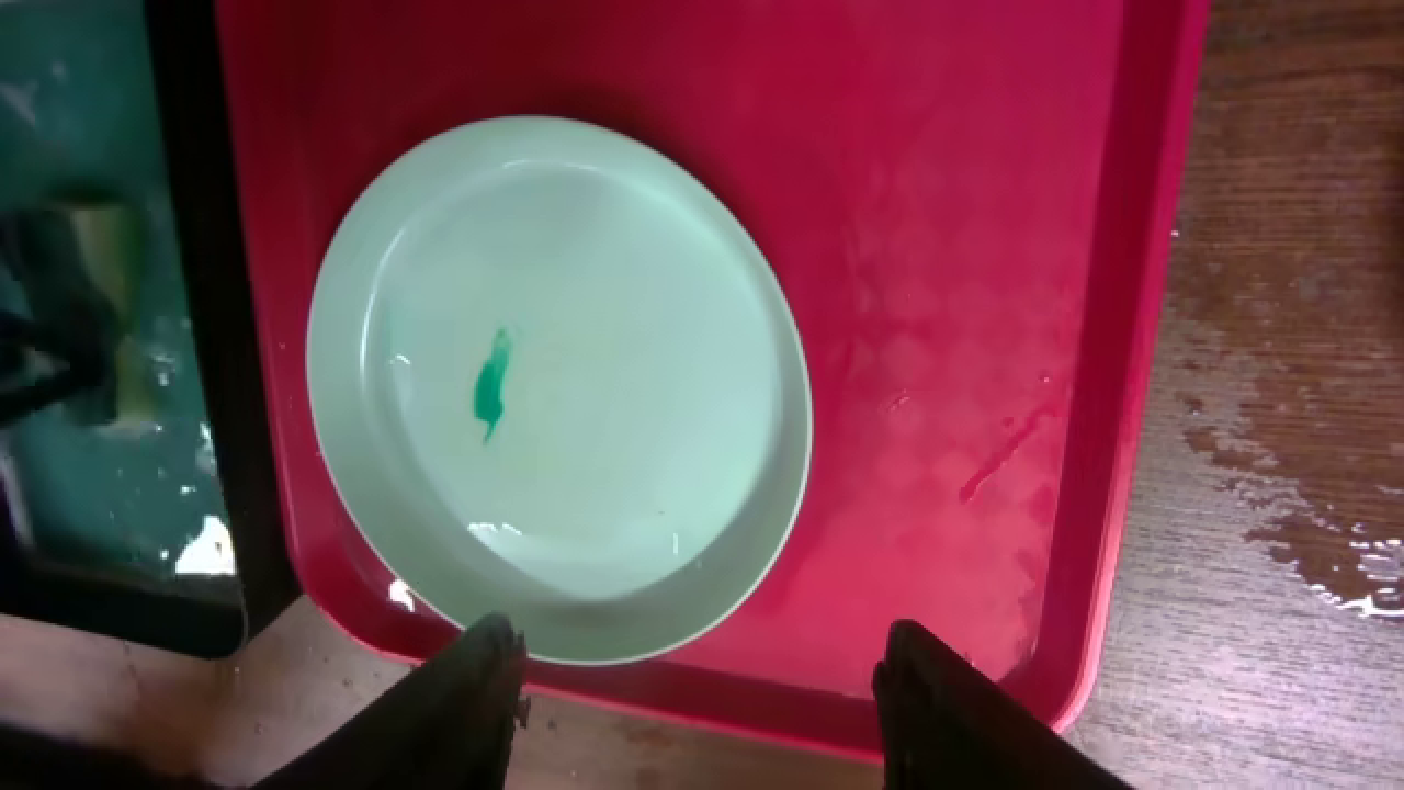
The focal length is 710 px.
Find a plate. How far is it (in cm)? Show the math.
Pixel: (560, 382)
Edge pixels: (364, 194), (756, 586)
Size in the image = sqrt((756 - 364)**2 + (586 - 194)**2) = 554 px
Physical size ~ 19.2 cm
Depth = focal length * physical size / size in the image = 710 * 19.2 / 554 = 24.6 cm
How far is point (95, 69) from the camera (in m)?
0.28
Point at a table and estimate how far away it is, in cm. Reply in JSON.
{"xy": [1295, 330], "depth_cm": 19.2}
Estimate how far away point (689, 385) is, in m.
0.24
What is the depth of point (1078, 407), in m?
0.21
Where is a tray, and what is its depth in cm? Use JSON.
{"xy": [944, 264], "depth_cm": 21.3}
